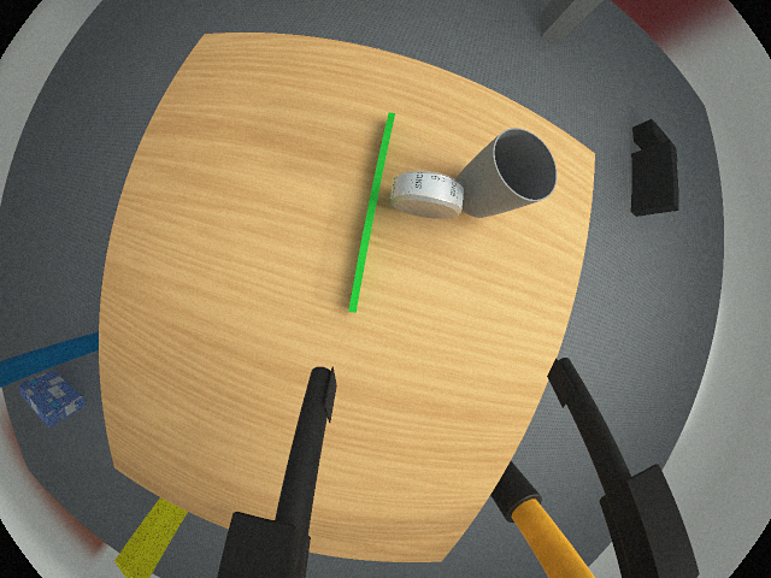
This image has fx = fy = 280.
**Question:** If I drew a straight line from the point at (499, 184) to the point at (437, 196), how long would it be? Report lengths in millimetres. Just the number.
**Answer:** 65

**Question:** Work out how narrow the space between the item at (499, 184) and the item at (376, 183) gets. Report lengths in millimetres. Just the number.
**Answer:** 98

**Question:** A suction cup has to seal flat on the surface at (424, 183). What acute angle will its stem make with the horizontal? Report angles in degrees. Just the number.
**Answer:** 72

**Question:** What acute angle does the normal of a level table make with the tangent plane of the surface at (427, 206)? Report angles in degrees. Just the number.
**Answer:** 1

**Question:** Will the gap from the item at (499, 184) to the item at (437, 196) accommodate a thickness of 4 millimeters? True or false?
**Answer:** true

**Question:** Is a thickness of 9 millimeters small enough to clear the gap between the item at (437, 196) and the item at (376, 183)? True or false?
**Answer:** true

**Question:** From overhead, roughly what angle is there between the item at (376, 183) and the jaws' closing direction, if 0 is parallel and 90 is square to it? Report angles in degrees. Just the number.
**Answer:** 79

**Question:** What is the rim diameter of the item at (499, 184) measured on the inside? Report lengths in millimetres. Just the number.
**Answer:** 78

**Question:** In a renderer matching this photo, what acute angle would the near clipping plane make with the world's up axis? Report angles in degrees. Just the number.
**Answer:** 83

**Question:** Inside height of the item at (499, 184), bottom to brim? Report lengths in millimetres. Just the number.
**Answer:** 126

